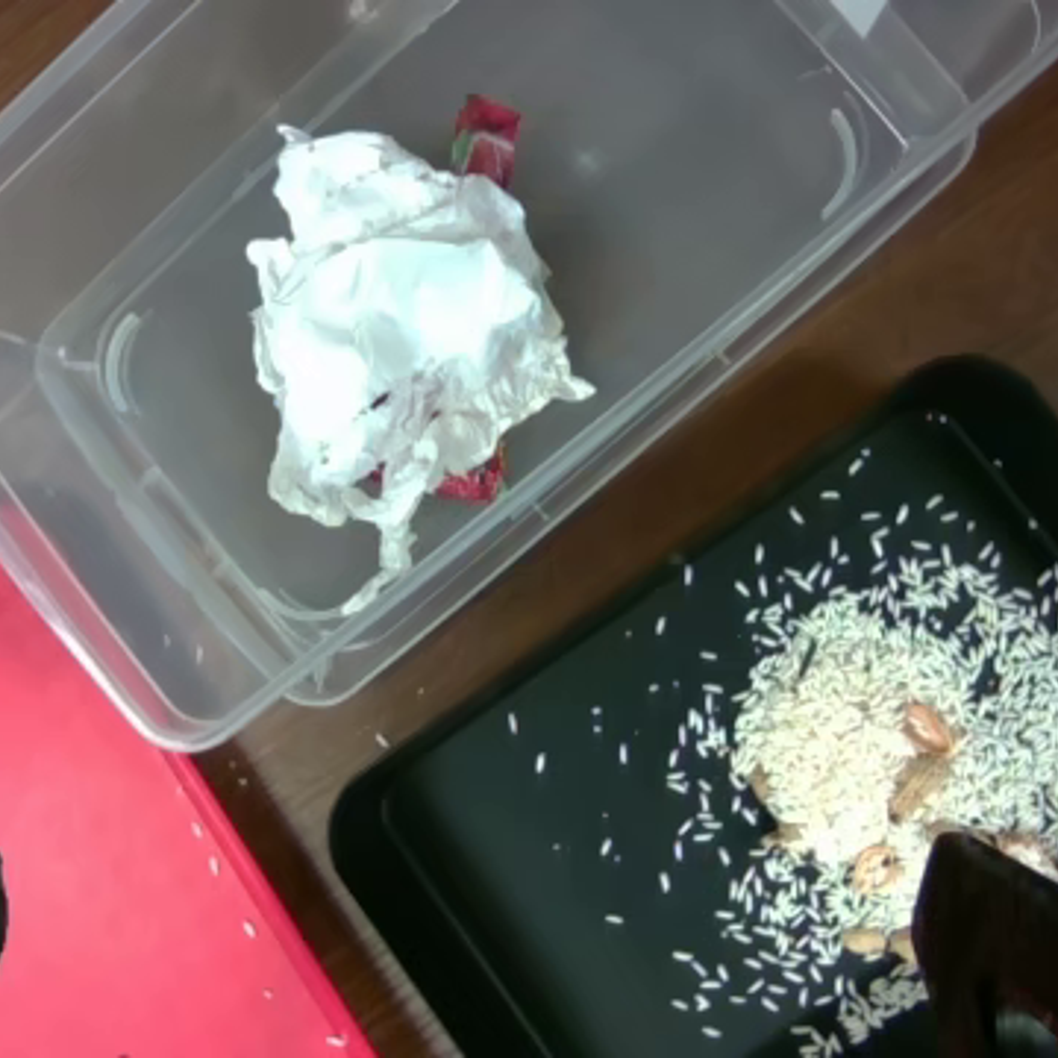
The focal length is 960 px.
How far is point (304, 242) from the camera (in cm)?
31.7
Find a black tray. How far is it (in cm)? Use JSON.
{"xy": [471, 836], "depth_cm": 35.1}
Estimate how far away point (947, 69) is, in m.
0.33
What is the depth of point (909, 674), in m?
0.33
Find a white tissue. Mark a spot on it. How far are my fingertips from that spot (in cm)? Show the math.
Where the fingertips would meet: at (456, 876), depth ≈ 9.5 cm
White tissue: at (404, 318), depth ≈ 31.3 cm
Forward = object depth - fingertip depth = 31.3 - 9.5 = 21.8 cm
Right of the fingertips ≈ -1.8 cm
Down from the fingertips ≈ -10.3 cm
Total distance = √(forward² + right² + down²) = √(21.8² + (-1.8)² + (-10.3)²) = 24.2 cm
